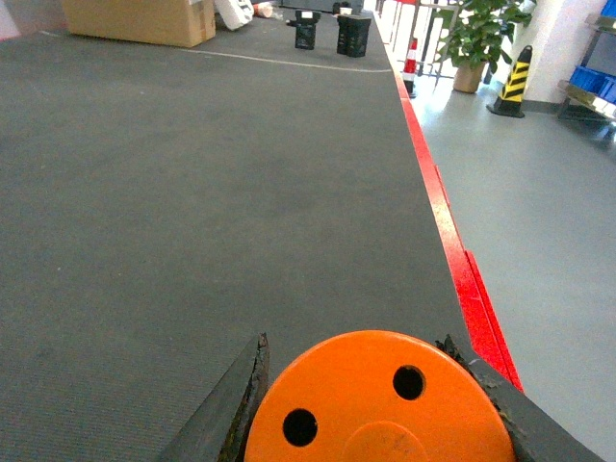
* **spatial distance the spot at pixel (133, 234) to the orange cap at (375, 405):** 48 cm
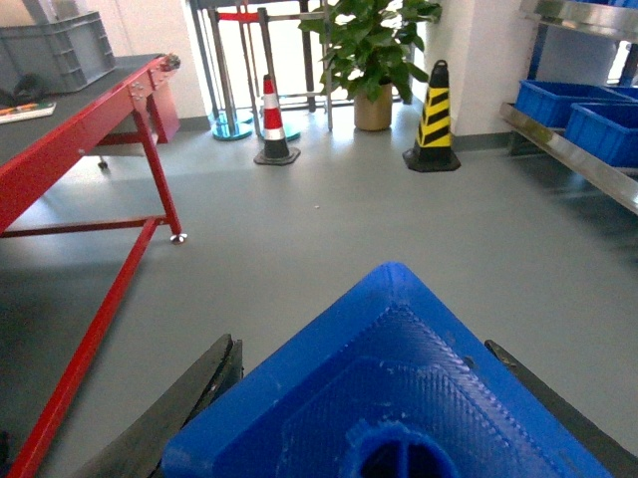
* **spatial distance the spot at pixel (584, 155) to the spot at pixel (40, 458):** 234 cm
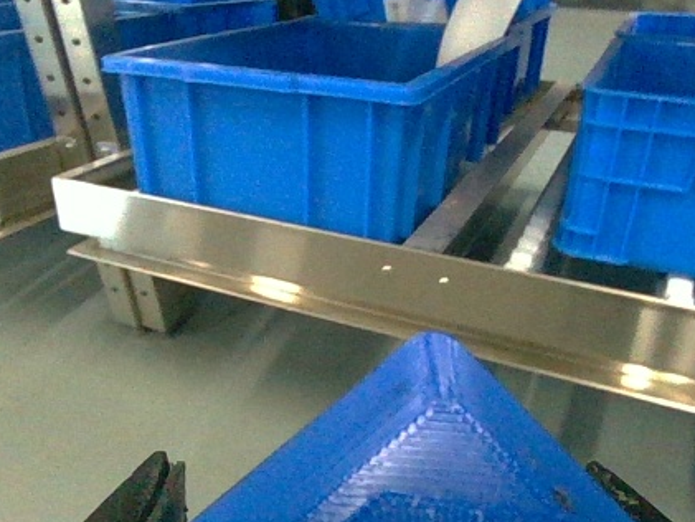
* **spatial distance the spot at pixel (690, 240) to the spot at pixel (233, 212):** 46 cm
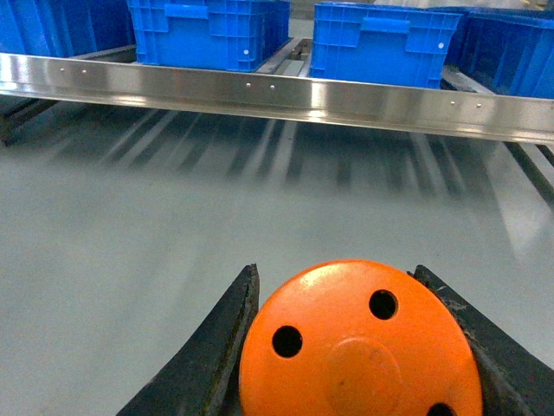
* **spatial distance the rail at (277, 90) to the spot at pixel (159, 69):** 28 cm
